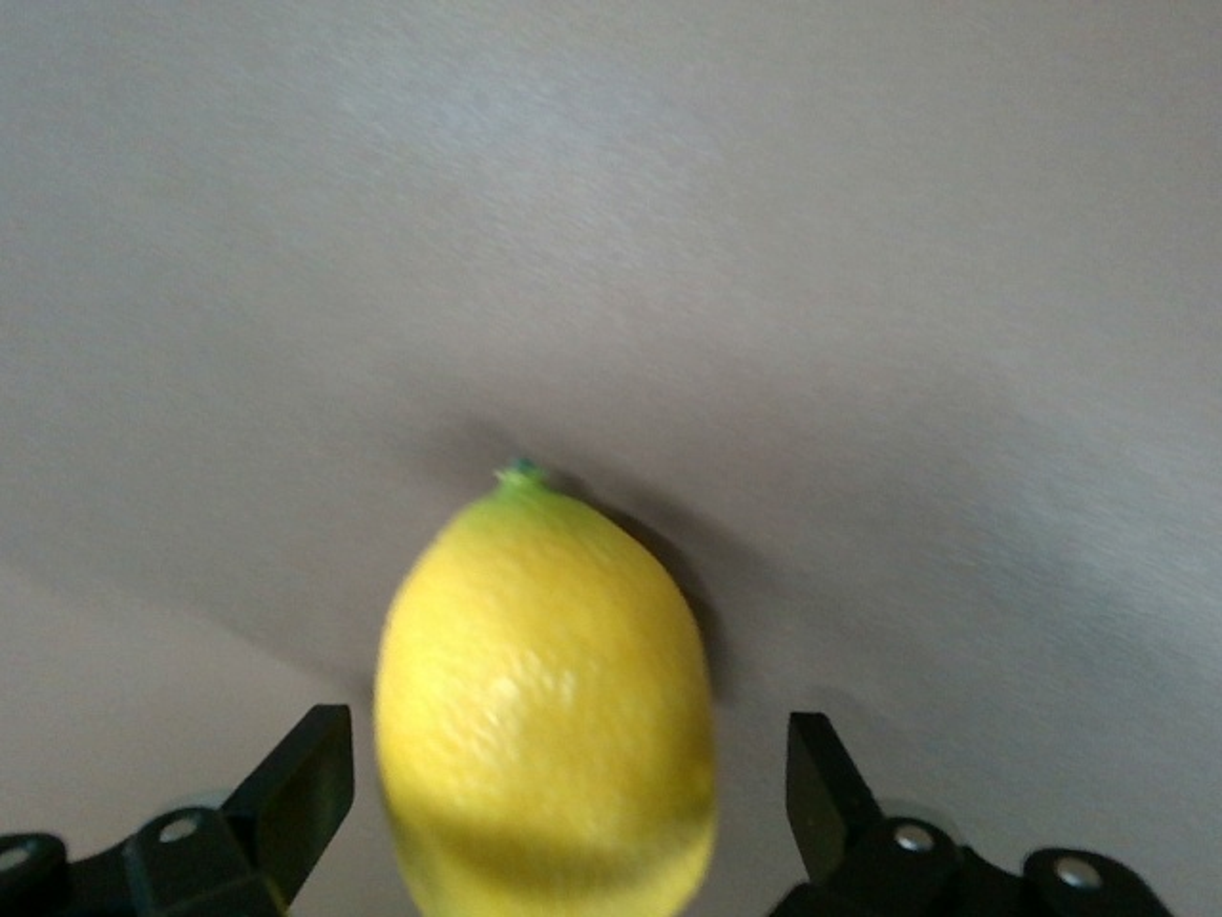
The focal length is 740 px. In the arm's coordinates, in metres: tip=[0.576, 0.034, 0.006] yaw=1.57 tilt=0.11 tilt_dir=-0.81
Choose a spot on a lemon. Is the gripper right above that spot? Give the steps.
Lemon: at (545, 711)
Where the gripper would land: (570, 746)
Error right in the picture ≈ 0.003 m
Error up in the picture ≈ 0.030 m
Picture right, in the arm's axes = (cos(yaw), sin(yaw)) = (cos(1.57), sin(1.57)) = (0.001, 1.000)
Picture up, in the arm's axes = (-sin(yaw), cos(yaw)) = (-1.000, 0.001)
Move = error right · picture right + error up · picture up = 0.003 · (0.001, 1.000) + 0.030 · (-1.000, 0.001) = (-0.030, 0.003) m
Goal = tip + move = (0.576, 0.034) + (-0.030, 0.003) = (0.546, 0.037) m
Length of the move = √((-0.030)² + 0.003²) = 0.030 m
Lined up (within 0.02 m)? 0.030 ≥ 0.02, so no
